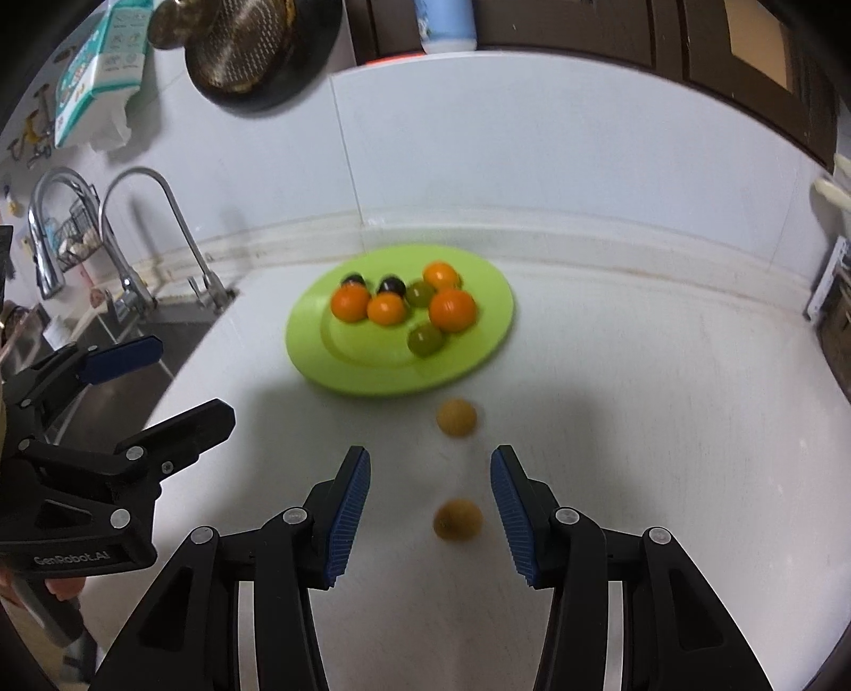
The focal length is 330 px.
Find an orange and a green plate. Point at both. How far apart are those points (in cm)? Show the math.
Orange: pixel (453, 308), depth: about 26.1 cm
Green plate: pixel (365, 358), depth: about 27.7 cm
Difference across the image: about 8.5 cm
Depth difference = 27.7 - 26.1 = 1.6 cm
Total distance = sqrt(difference across the image^2 + depth difference^2) = sqrt(8.5^2 + 1.6^2) = 8.6 cm
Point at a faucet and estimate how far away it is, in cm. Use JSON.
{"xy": [219, 296], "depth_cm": 39.7}
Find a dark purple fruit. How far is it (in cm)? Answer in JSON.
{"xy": [391, 284], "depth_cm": 30.3}
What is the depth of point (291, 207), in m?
0.379
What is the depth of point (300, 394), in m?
0.265
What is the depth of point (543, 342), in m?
0.275
